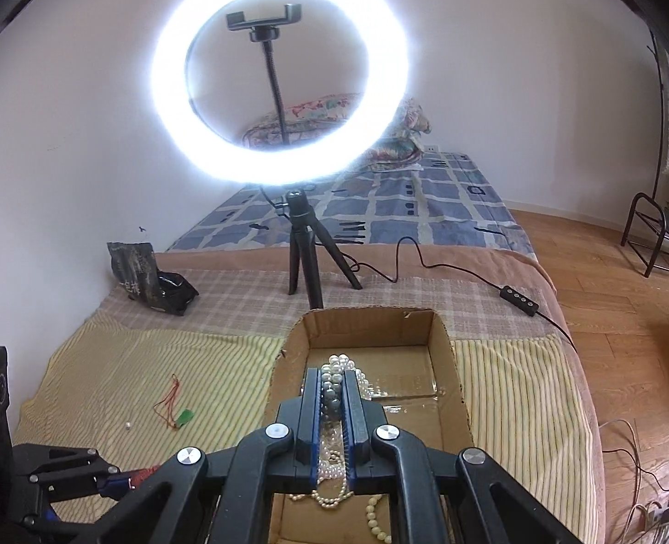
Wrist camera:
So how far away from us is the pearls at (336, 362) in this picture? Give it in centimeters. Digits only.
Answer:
12.4
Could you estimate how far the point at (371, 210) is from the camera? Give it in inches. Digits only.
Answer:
30.1
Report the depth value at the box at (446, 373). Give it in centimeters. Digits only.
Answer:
26.2
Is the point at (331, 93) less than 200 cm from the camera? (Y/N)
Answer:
Y
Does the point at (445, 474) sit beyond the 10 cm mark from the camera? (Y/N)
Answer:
N
